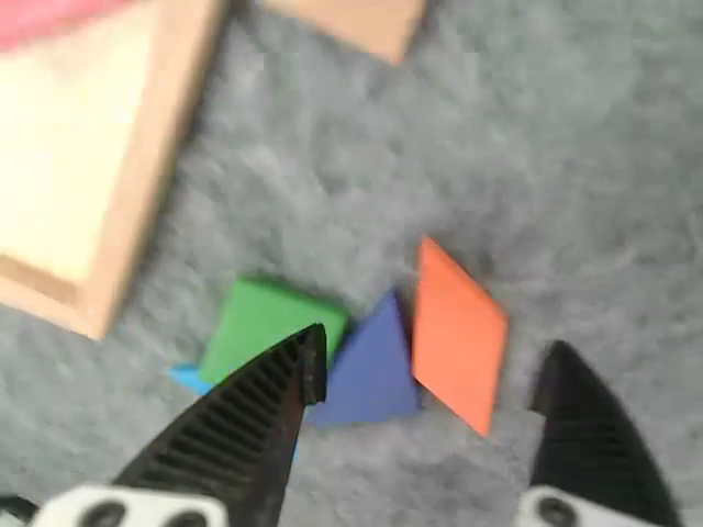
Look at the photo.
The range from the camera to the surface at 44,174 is 0.139 meters.
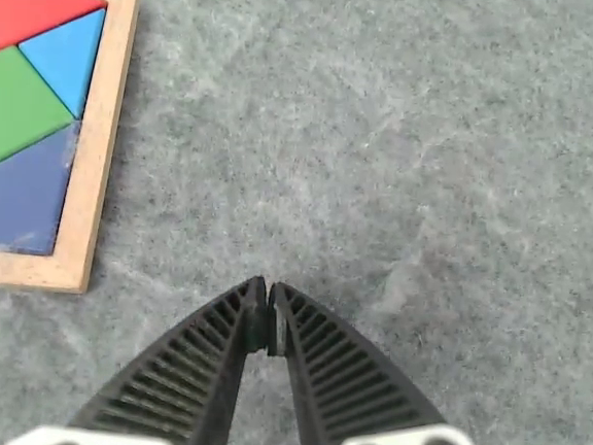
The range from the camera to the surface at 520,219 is 0.196 meters.
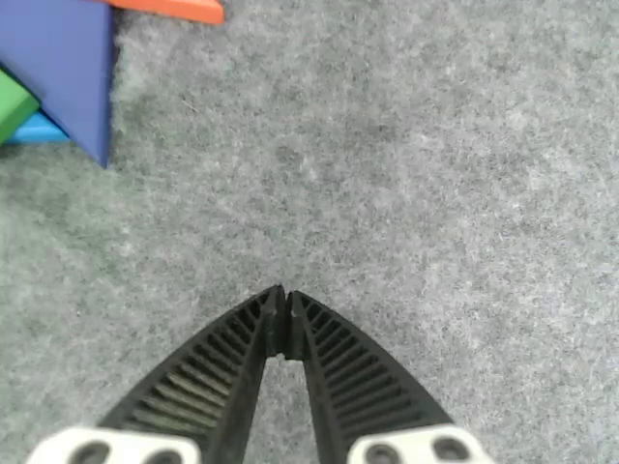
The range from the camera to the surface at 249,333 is 0.106 meters.
